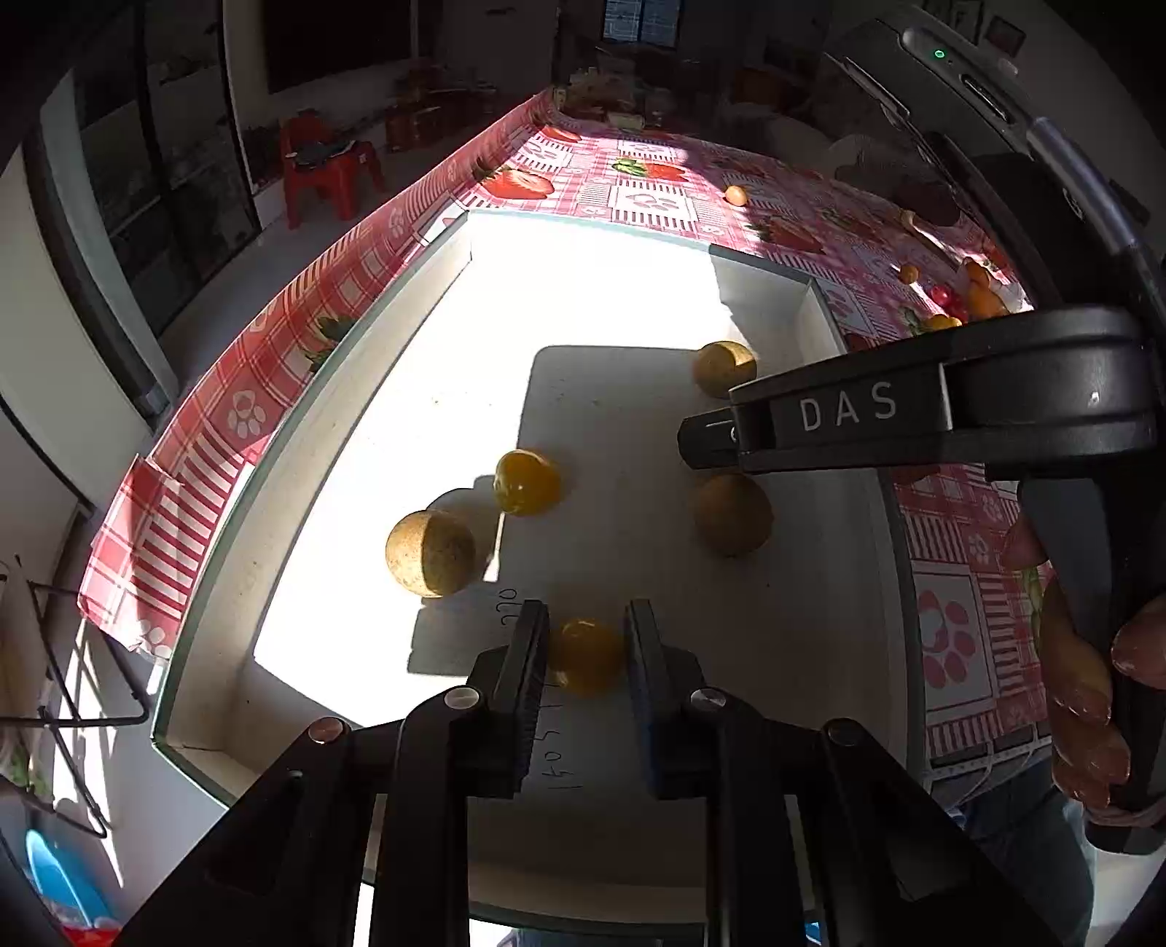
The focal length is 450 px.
Which way across the photo must the white tray near (556, 336) be dragged so that it reaches the brownish fruit near (734, 514)? Answer right or left. Answer: Right.
Against the yellow fruit near (528, 484), is the brownish fruit near (734, 514) positioned right or left in this shot? Answer: Right.
is the yellow fruit near (528, 484) less than 1 centimeter across Answer: No.
In the image, does the orange fruit near (584, 659) appear up or down from the brownish fruit near (734, 514)? Answer: Down.
Depth from the camera, the white tray near (556, 336) as reference: is the orange fruit near (584, 659) farther or closer? Answer: Closer.
Is the white tray near (556, 336) a place that the brownish fruit near (734, 514) reaches by moving closer to the camera or farther from the camera? Answer: Farther.
how far and which way, in camera directions (left/right, up/down, forward/back), is the yellow fruit near (528, 484) from the orange fruit near (584, 659)? I need it in cm. Answer: 1.7 centimeters left, 4.7 centimeters up, 2.4 centimeters forward.
If the robot picked up the brownish fruit near (734, 514), which way would it have to carry it in the image to reach the white tray near (556, 336), down or up? Answer: Up.
